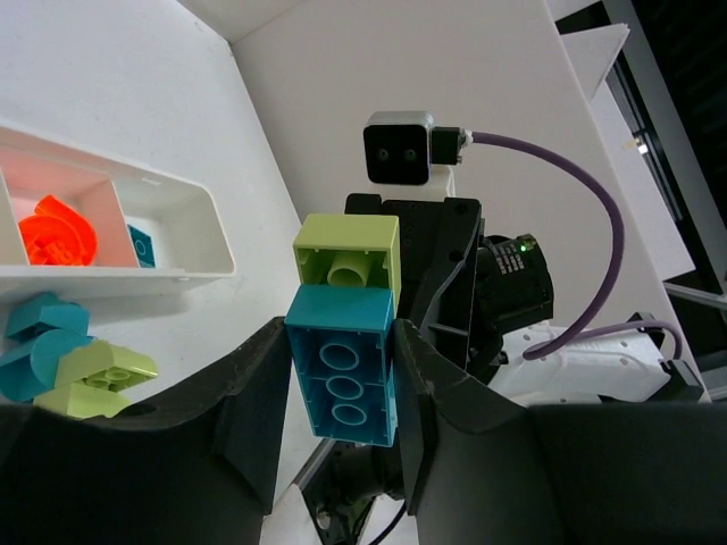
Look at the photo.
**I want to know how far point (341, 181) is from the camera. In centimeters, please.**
84.4 cm

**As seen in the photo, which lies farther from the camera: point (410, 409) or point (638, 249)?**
point (638, 249)

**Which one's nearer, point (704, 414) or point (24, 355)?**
point (704, 414)

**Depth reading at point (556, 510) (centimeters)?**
3.5 cm

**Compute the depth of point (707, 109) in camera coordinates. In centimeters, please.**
290.4 cm

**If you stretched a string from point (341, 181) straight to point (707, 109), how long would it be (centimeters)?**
322.7 cm

